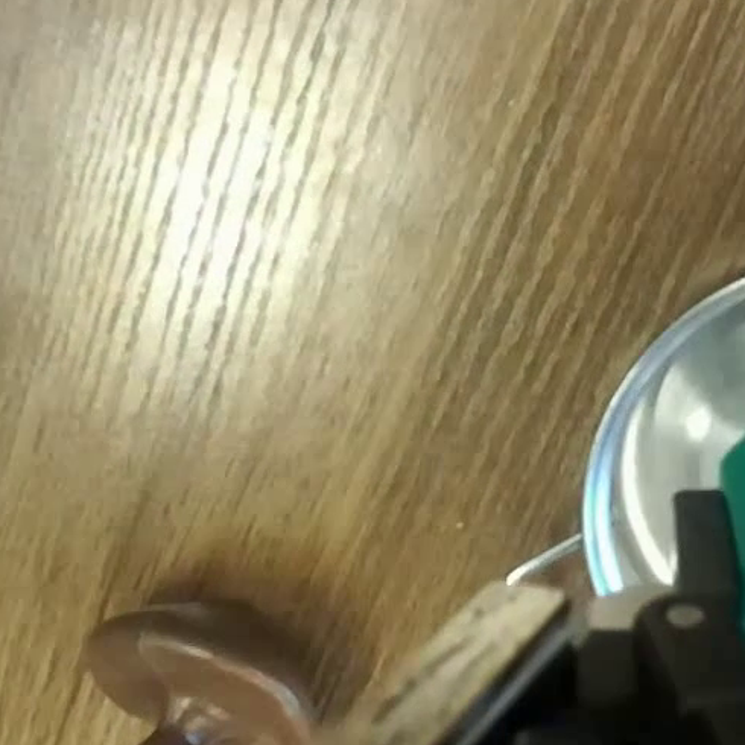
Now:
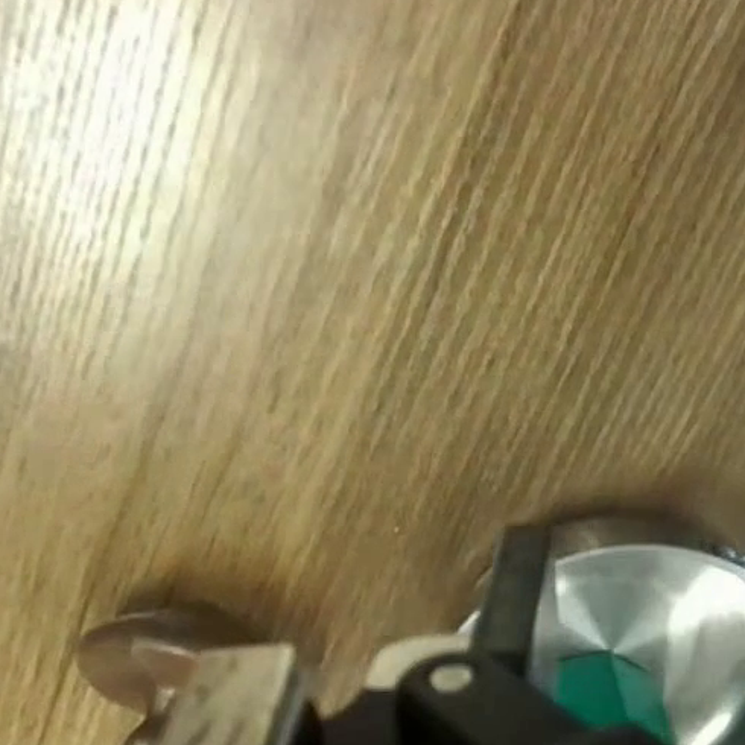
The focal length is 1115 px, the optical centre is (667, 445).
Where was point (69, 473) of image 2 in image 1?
[91, 442]
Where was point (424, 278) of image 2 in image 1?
[500, 222]
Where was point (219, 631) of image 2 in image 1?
[252, 635]
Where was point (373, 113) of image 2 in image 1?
[445, 18]
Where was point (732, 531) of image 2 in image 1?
out of view
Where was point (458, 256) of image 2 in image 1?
[540, 195]
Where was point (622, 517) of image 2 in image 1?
hidden
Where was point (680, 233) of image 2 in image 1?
out of view
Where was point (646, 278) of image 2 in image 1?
out of view
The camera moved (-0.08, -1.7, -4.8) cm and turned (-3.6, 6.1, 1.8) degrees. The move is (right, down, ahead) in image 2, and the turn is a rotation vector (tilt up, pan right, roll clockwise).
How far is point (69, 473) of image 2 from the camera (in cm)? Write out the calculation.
In image 1: (91, 442)
Lens distortion: small
Corrected for the turn = (91, 442) rotated by (3.6, -6.1, -1.8) degrees = (-71, 391)
Parallax in x = -71 - 69 = -140 px
Pixels from centre = -71 - 667 = -738 px
Depth = (focal length × move right - pixels from centre × move ahead) / parallax = (1115 × (-0.08) - (-738) × (-4.8)) / (-140) = (-89.2 - 3542.4) / (-140) = -3631.6 / (-140) = 25.9 cm
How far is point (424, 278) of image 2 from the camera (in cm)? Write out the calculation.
In image 1: (500, 222)
Lens distortion: small
Corrected for the turn = (500, 222) rotated by (3.6, -6.1, -1.8) degrees = (364, 150)
Parallax in y = 150 - 278 = -128 px
Pixels from centre = 150 - 445 = -295 px
Depth = (focal length × move down - pixels from centre × move ahead) / parallax = (1115 × (-1.7) - (-295) × (-4.8)) / (-128) = (-1895.5 - 1416) / (-128) = -3311.5 / (-128) = 25.9 cm
